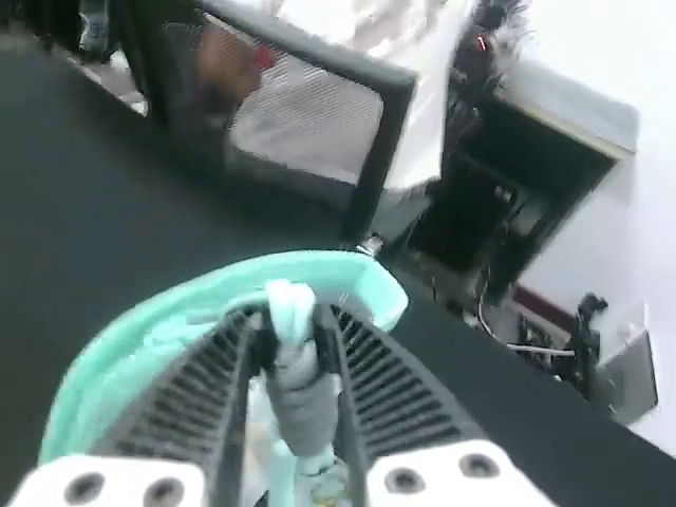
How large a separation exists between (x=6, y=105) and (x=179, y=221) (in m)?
0.256

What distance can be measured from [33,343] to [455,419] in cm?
35.6

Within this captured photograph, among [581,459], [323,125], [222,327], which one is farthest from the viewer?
[323,125]

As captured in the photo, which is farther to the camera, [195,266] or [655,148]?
[655,148]

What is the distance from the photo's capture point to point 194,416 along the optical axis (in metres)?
0.086

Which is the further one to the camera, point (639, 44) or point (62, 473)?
point (639, 44)

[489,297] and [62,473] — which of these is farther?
[489,297]

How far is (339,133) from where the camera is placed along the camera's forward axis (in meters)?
0.545

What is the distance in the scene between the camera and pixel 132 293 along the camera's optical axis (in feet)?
1.315

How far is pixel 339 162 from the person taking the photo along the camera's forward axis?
1.846 ft

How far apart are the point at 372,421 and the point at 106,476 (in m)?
0.044

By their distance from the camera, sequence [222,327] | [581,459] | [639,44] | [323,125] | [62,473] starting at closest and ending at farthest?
[62,473], [222,327], [581,459], [323,125], [639,44]

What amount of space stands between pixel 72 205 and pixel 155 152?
0.130 m

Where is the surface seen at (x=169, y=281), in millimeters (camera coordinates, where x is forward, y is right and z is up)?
(422, -159, -24)

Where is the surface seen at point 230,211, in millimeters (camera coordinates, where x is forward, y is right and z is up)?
(517, -129, 46)

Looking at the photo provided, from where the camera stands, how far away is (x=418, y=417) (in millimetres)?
88

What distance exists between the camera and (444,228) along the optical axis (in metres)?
1.372

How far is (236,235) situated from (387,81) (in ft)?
0.727

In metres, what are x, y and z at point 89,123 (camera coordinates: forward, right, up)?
(0.556, -0.302, 0.152)

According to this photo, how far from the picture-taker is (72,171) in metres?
0.487

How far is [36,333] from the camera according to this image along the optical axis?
1.145ft

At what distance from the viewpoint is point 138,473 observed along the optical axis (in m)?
0.073

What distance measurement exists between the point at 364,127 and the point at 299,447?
1.421ft
